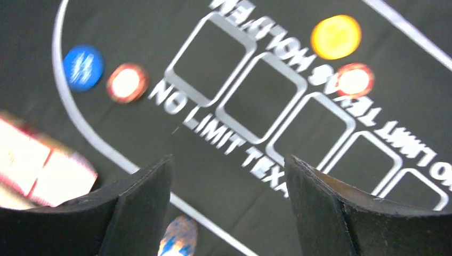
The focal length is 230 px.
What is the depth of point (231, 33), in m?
0.28
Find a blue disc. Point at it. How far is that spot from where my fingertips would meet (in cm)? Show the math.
Where the fingertips would meet: at (227, 172), depth ~ 14.8 cm
Blue disc: at (83, 60), depth ~ 28.5 cm
Forward = object depth - fingertip depth = 28.5 - 14.8 = 13.7 cm
Right of the fingertips ~ -18.0 cm
Down from the fingertips ~ -11.4 cm
Straight-line distance = sqrt(forward**2 + right**2 + down**2) = sqrt(13.7**2 + (-18.0)**2 + (-11.4)**2) = 25.3 cm
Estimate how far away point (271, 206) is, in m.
0.30
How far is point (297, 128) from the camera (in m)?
0.29
